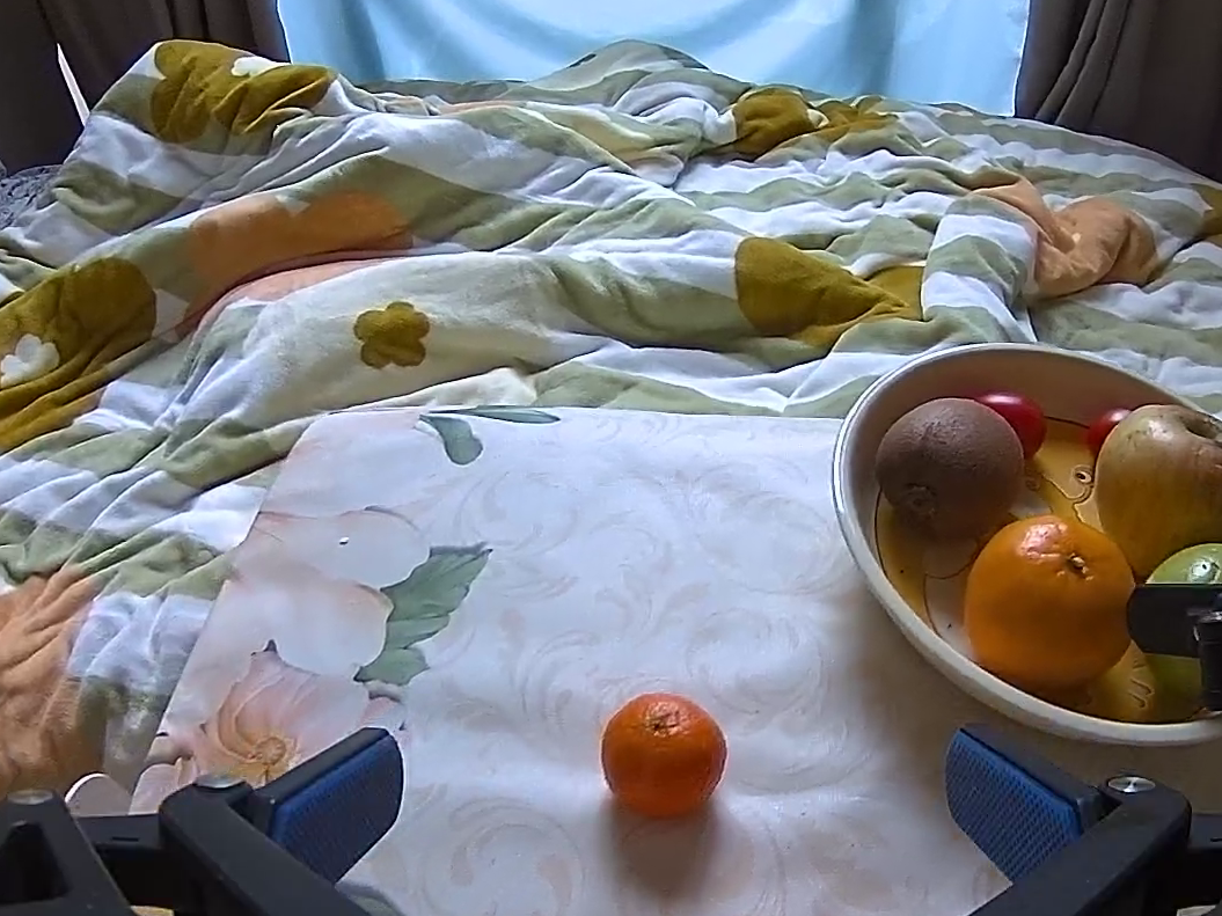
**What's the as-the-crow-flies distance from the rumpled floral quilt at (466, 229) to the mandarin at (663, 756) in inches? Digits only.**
28.7

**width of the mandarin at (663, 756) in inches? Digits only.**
1.4

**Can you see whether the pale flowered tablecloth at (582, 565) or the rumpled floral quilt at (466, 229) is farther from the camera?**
rumpled floral quilt

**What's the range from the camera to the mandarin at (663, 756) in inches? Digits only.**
9.3

